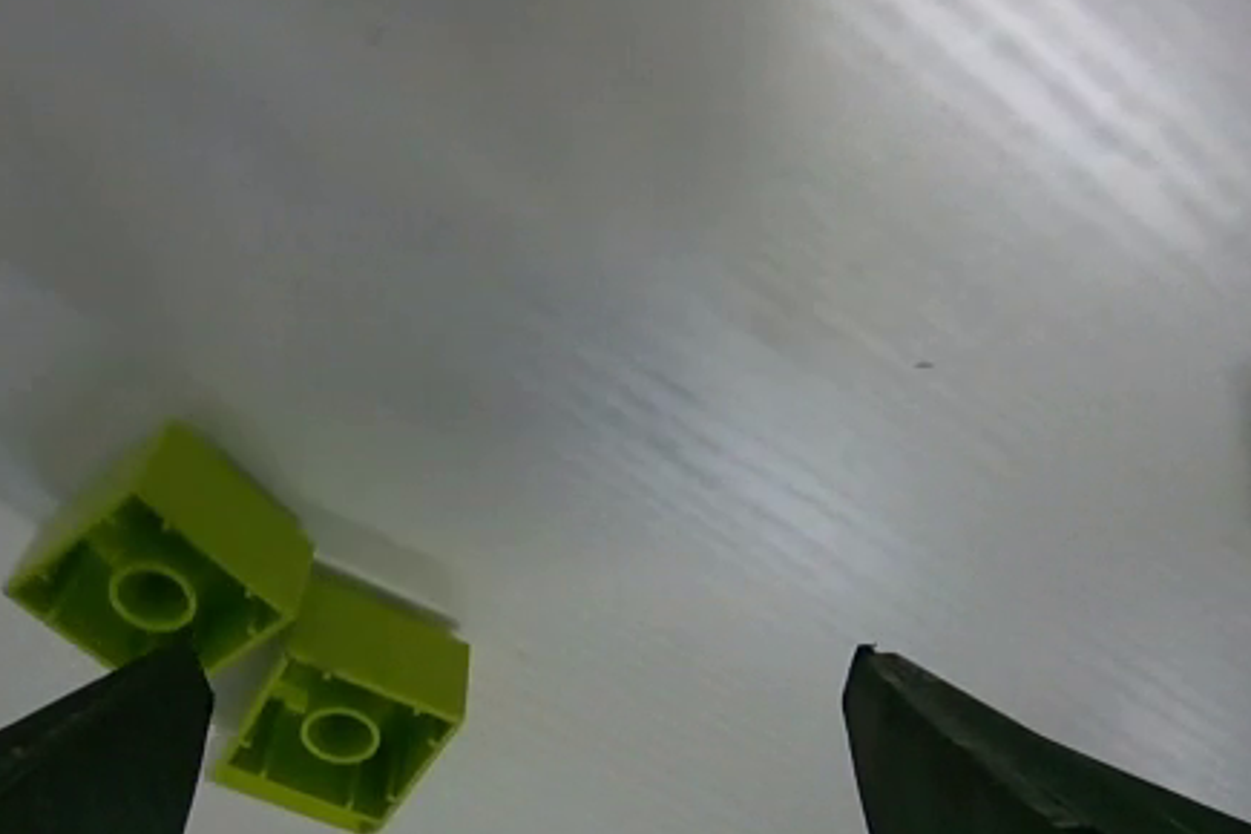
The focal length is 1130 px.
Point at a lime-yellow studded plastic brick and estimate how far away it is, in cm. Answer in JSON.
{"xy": [173, 550], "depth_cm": 16.6}
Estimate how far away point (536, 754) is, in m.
0.217
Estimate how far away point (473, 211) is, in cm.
15.4
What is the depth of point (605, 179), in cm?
15.2
